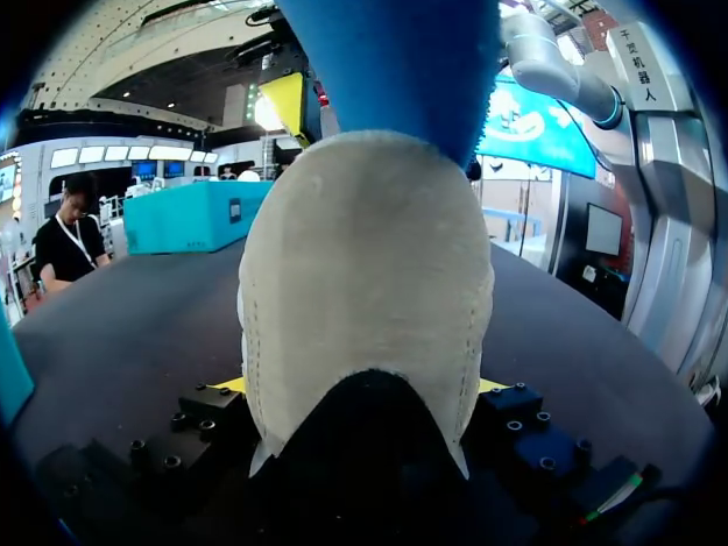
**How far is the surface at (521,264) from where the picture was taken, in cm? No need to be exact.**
Its depth is about 42 centimeters.

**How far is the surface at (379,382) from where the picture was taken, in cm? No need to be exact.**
Its depth is about 6 centimeters.

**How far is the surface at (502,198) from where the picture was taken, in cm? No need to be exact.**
Its depth is about 343 centimeters.

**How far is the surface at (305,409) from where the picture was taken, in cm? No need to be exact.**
Its depth is about 7 centimeters.

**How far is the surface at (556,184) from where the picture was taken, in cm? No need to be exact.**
Its depth is about 136 centimeters.

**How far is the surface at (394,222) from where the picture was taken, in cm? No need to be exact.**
Its depth is about 6 centimeters.

